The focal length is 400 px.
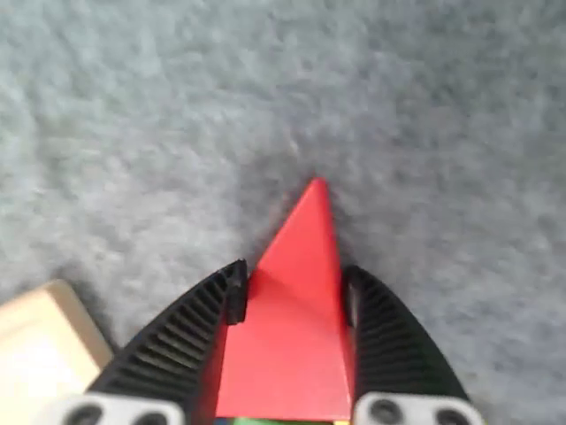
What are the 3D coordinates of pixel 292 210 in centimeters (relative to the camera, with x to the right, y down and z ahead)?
(0.4, 0.1, 11.6)

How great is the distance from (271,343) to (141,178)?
0.06 metres

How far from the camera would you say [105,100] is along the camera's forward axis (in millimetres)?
111

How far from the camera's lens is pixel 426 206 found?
0.364 feet

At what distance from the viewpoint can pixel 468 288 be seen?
11.8 cm

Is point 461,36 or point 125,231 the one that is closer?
point 461,36

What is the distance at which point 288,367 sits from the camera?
0.12 metres

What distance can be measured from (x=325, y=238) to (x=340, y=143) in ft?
0.09

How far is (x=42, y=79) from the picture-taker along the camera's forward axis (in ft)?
0.37

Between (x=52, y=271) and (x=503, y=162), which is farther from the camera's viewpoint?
(x=52, y=271)

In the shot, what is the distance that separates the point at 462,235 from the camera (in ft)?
0.37

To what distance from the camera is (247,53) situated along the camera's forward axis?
0.338 ft

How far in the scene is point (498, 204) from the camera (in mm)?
110

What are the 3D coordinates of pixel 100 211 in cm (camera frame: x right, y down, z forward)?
(-5.4, 0.1, 12.3)

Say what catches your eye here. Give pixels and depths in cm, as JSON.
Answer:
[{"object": "red triangle", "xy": [301, 353], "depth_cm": 12.2}]

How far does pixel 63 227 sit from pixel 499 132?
0.422 ft

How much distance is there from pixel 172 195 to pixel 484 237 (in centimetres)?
8.9

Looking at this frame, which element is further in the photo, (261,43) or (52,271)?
(52,271)
